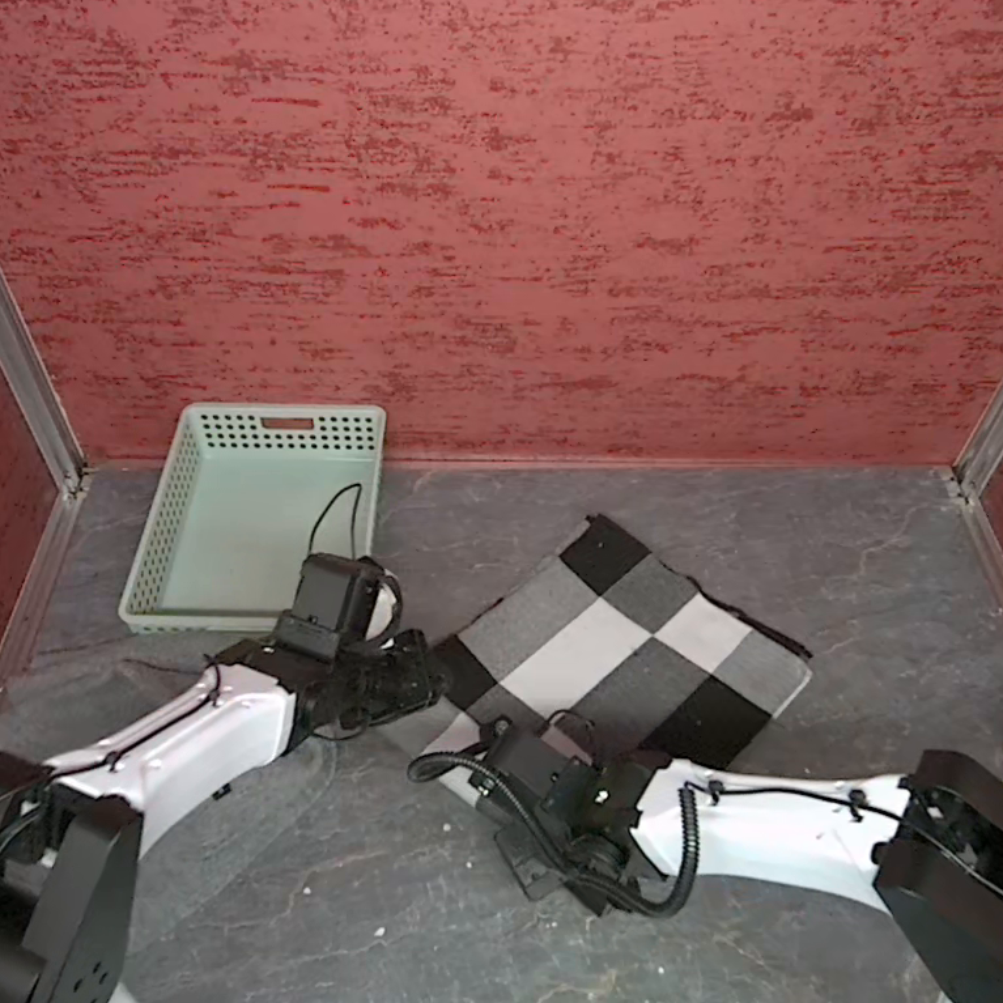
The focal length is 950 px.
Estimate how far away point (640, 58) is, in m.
0.859
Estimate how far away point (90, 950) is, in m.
0.462
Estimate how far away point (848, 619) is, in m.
1.089
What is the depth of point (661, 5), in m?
0.824
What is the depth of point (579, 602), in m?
1.093
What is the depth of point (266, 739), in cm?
62.8
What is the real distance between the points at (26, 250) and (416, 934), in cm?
82.1
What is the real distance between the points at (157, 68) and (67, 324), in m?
0.344
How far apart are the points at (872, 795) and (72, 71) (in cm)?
90.5
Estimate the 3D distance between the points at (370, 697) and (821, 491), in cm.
72.2
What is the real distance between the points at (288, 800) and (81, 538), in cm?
47.2
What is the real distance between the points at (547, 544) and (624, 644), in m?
0.175
